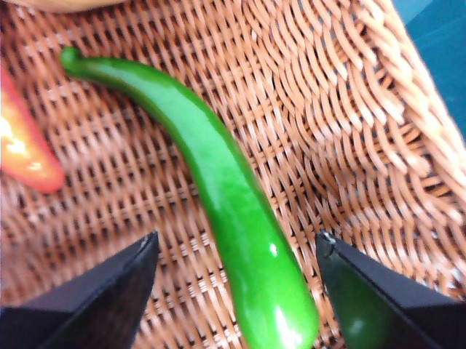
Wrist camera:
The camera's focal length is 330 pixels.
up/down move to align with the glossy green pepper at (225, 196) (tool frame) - 20 mm up
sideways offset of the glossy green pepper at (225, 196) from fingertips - 5 mm to the left
